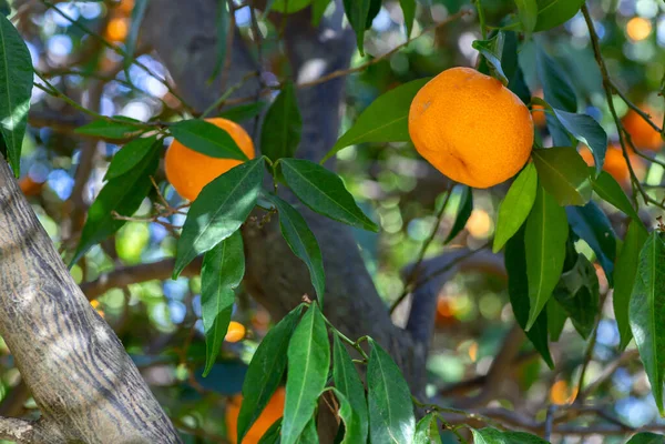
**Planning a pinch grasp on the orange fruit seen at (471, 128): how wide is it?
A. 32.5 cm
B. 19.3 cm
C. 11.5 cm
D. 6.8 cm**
D

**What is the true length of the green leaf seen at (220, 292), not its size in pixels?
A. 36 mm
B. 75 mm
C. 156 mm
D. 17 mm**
B

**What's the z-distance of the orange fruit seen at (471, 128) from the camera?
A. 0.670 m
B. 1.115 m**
A

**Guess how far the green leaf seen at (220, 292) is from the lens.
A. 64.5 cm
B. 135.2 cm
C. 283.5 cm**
A

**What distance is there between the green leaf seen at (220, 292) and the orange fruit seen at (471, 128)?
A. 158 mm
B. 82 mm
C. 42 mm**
A

